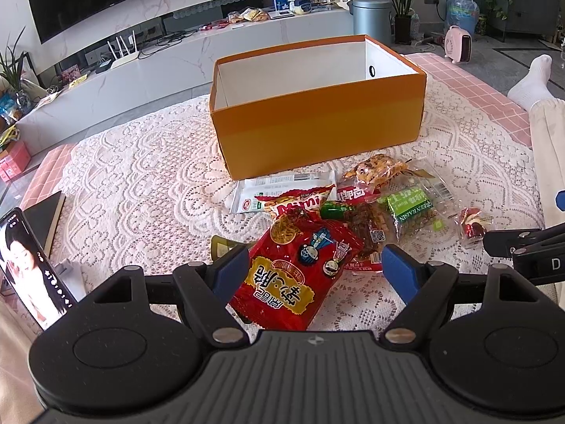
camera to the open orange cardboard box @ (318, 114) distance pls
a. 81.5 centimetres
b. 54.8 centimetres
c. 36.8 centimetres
c
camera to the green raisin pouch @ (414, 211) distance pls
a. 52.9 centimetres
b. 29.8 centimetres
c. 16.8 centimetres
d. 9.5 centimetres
b
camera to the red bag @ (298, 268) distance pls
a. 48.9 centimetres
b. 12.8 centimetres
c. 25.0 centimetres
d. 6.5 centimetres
c
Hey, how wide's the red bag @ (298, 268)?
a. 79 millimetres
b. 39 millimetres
a
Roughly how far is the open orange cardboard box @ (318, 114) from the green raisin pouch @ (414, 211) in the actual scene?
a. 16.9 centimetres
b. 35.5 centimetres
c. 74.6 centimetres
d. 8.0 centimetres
a
